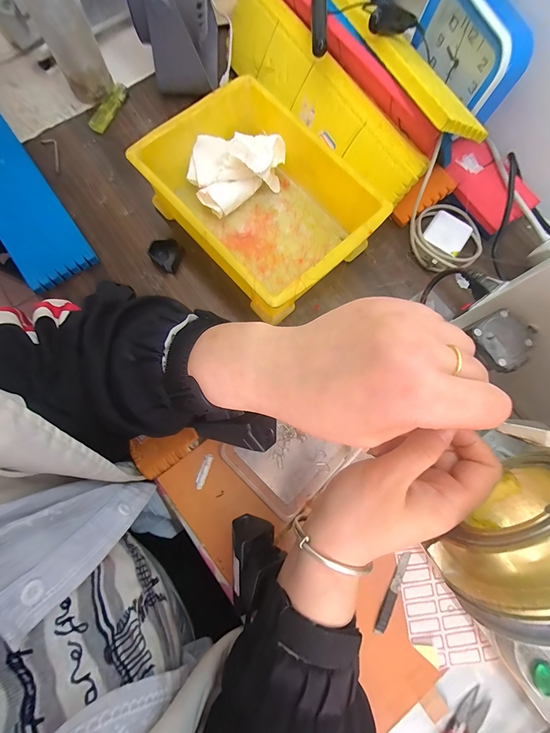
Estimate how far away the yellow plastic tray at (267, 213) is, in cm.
35.2
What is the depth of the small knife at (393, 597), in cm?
30.4
